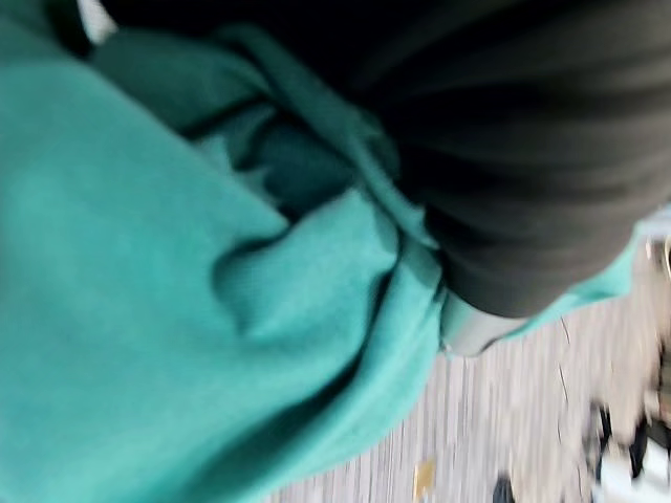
Question: Report the depth value at the spot at x=212, y=128.
Answer: 2.8 inches.

Question: Report the depth value at the spot at x=355, y=154.
Answer: 2.8 inches.

Question: Report the depth value at the spot at x=250, y=49.
Answer: 2.8 inches.

Question: Report the depth value at the spot at x=343, y=126.
Answer: 2.8 inches.

Question: Report the depth value at the spot at x=621, y=200.
Answer: 2.7 inches.

